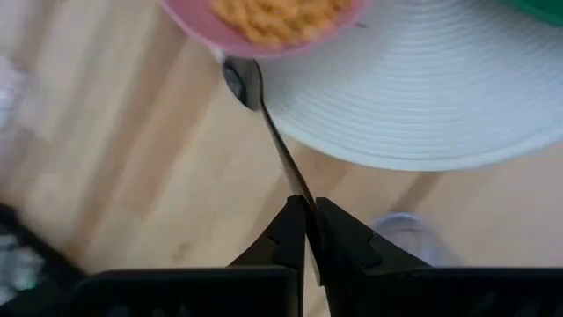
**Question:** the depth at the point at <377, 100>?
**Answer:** 21.5cm.

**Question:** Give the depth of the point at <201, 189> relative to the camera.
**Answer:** 26.3cm.

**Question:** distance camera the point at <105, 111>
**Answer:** 27.4cm.

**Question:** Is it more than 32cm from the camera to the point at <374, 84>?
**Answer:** No.

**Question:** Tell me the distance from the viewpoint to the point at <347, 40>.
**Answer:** 21.2cm.

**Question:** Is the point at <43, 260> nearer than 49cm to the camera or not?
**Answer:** Yes.

